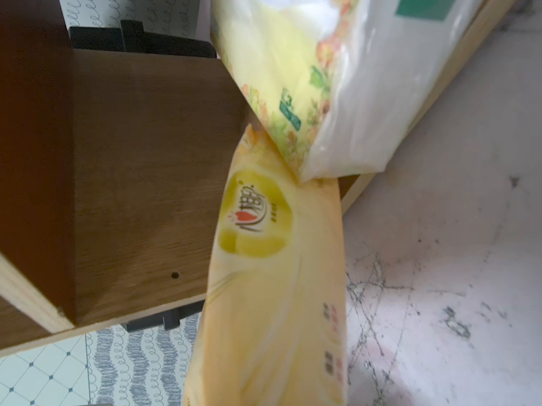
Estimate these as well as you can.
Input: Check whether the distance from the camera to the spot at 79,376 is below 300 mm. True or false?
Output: False.
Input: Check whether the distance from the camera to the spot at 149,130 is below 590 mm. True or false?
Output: True.
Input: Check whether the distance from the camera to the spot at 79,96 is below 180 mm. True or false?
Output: False.
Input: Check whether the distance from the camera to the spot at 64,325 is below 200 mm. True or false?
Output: True.
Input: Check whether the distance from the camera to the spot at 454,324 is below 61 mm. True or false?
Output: False.
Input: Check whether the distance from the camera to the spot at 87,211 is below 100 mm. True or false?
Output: False.
